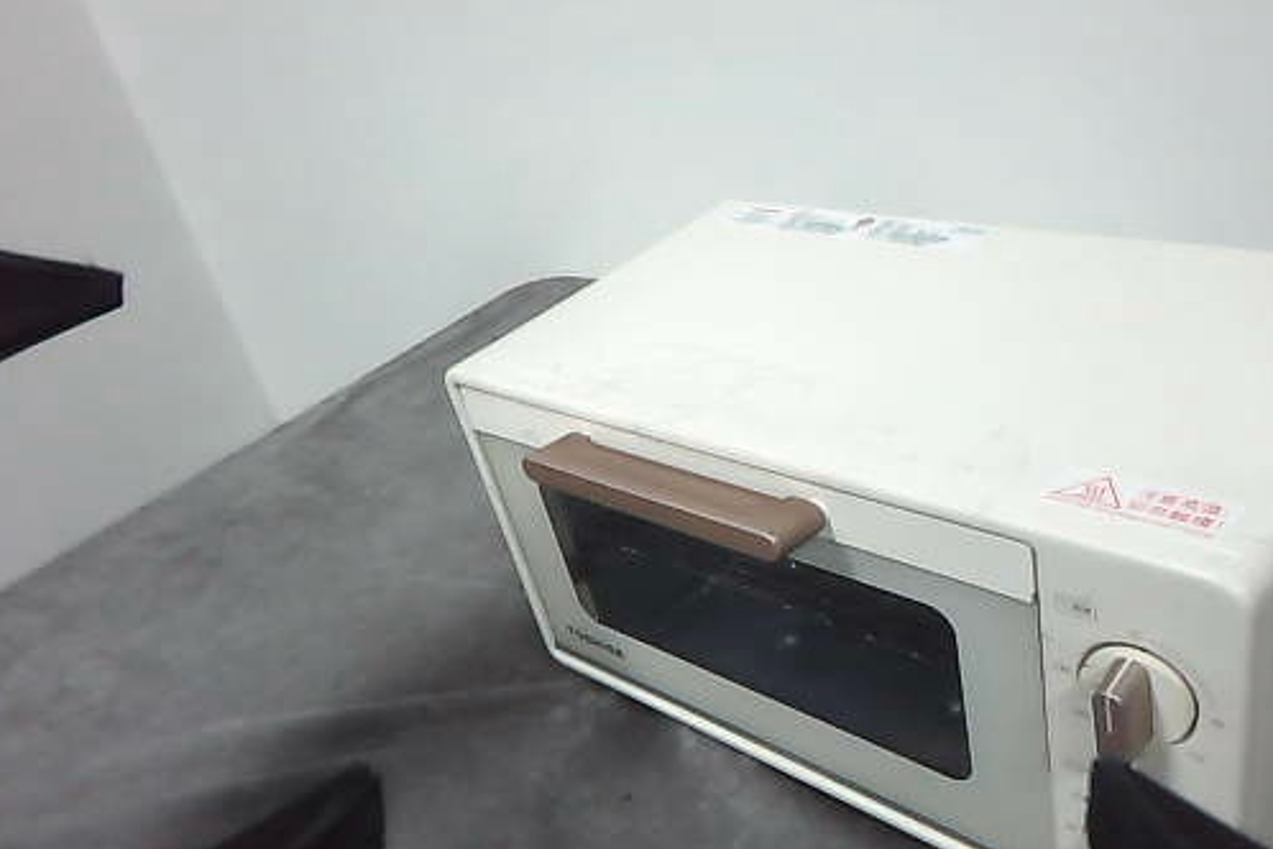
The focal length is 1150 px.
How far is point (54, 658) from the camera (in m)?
0.757
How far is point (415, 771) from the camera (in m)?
0.604
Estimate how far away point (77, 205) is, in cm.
142.0
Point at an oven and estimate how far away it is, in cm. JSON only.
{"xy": [995, 402], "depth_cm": 39.9}
